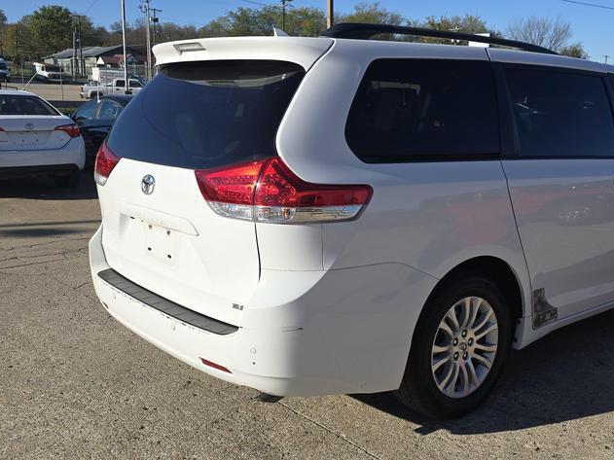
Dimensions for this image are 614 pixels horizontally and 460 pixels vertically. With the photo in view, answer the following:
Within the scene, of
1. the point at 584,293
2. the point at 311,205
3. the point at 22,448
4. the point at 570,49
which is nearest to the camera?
the point at 311,205

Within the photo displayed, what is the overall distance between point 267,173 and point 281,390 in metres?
0.90

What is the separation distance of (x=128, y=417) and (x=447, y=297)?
66.4 inches

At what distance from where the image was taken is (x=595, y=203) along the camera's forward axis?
3.89m

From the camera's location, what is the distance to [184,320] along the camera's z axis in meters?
3.15

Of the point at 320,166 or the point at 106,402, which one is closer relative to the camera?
the point at 320,166

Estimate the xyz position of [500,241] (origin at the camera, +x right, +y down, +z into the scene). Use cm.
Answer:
(95, 6, 337)

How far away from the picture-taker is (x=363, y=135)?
3015 millimetres

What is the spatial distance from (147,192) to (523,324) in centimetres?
203

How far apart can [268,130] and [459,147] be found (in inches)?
39.2

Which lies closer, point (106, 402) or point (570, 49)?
point (106, 402)

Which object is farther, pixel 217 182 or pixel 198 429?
pixel 198 429

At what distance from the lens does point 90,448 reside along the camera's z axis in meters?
3.30

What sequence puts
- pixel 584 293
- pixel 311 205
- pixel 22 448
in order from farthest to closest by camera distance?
pixel 584 293 > pixel 22 448 > pixel 311 205

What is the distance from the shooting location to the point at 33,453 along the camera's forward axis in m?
3.27

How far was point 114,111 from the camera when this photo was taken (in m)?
13.7

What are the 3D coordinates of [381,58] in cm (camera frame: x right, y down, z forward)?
(34, -78, 318)

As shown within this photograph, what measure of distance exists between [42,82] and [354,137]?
79.7 meters

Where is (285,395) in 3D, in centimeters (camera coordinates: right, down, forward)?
(-9, 70, 299)

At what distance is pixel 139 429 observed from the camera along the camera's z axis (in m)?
3.47

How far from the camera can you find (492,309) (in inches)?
137

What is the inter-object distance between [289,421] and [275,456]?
1.13 feet

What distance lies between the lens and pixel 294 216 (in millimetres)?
2782
